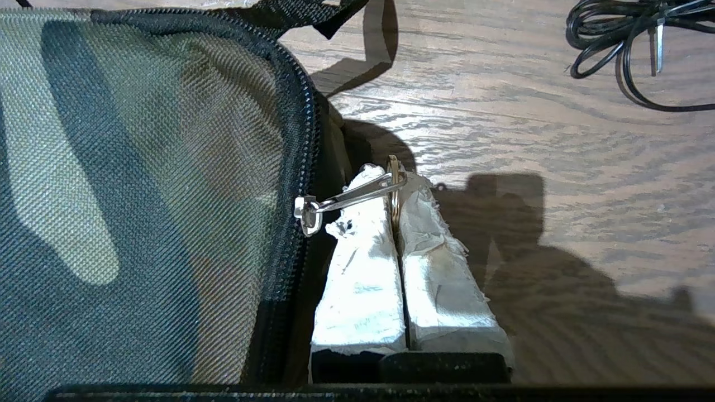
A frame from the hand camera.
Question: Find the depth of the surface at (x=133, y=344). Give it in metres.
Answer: About 0.119 metres from the camera.

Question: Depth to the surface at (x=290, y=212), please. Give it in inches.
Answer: Roughly 4.0 inches.

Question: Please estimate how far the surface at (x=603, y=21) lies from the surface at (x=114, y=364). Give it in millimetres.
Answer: My estimate is 333 millimetres.

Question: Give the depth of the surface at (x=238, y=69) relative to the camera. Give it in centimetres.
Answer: Approximately 11.1 centimetres.

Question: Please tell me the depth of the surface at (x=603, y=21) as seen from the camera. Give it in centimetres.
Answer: I'd say 24.7 centimetres.

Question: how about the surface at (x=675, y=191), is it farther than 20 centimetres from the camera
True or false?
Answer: True

